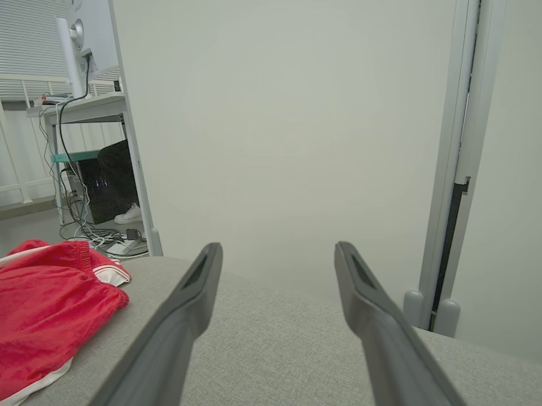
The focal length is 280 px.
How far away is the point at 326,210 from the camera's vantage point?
0.69 meters

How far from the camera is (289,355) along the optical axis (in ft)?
0.91

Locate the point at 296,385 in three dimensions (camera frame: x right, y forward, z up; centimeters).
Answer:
(2.3, 23.9, -16.7)

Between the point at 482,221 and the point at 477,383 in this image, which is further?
the point at 482,221

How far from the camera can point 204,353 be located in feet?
0.93

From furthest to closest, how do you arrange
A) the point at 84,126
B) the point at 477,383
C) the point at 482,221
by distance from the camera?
the point at 84,126 > the point at 482,221 > the point at 477,383

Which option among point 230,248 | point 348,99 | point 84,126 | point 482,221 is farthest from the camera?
point 84,126

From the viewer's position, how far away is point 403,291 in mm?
626

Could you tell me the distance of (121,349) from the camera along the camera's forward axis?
29.2 cm

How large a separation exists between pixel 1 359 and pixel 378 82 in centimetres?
68.8

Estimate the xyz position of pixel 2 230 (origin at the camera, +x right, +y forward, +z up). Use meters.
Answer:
(-2.062, 2.071, -0.211)

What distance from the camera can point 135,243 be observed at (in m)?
1.61

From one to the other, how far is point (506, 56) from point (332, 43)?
0.30 m

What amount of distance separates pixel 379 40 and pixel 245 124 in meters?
0.36

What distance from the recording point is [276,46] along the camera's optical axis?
26.06 inches

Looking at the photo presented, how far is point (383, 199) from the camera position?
0.61 meters

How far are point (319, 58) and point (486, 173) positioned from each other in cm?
39.8

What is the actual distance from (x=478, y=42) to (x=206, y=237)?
84.8 cm

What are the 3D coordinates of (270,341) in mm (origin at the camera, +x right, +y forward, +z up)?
(-1, 299, -155)

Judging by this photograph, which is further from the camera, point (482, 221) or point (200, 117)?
point (200, 117)

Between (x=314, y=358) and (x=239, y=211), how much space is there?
0.61 m

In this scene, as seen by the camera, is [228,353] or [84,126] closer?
[228,353]

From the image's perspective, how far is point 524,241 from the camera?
481 millimetres
